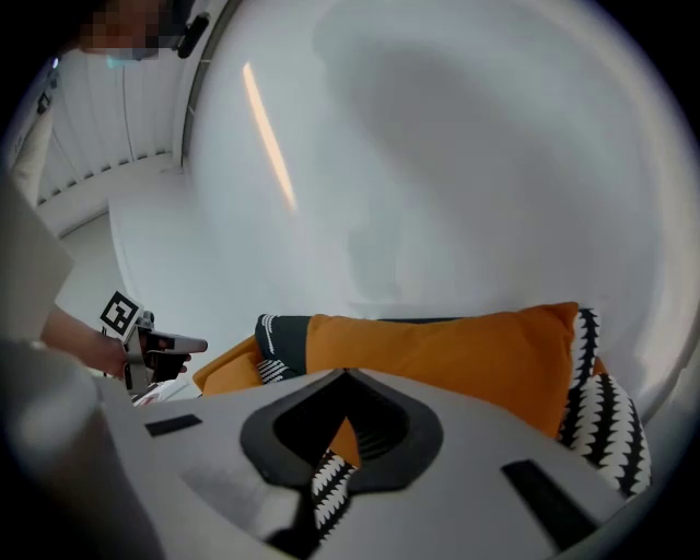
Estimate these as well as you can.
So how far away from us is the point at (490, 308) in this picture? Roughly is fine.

10 in

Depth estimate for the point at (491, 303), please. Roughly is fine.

10 in

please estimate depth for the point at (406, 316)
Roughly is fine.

15 in

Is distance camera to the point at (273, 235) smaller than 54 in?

yes

